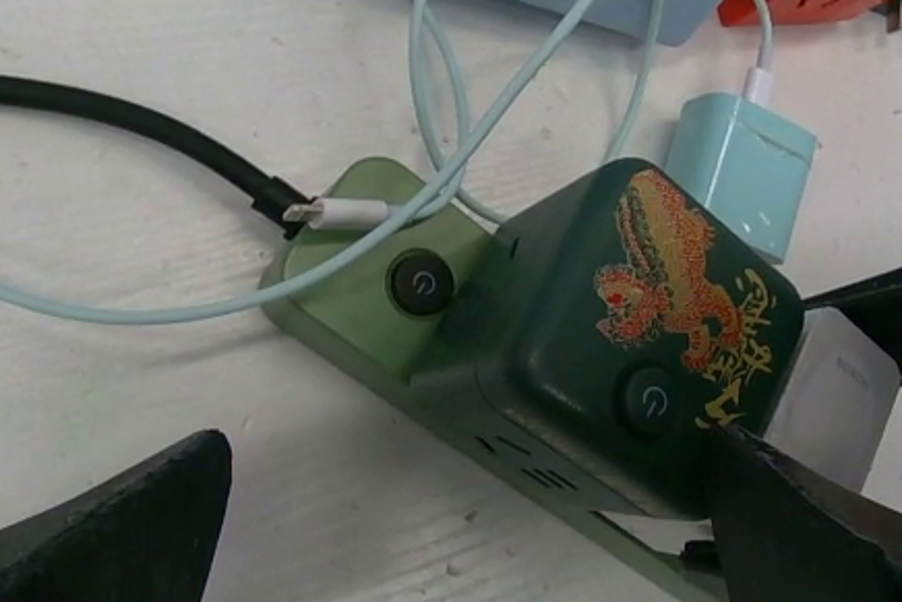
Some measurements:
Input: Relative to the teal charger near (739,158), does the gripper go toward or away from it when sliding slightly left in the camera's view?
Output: away from
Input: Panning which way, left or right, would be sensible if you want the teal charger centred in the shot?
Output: right
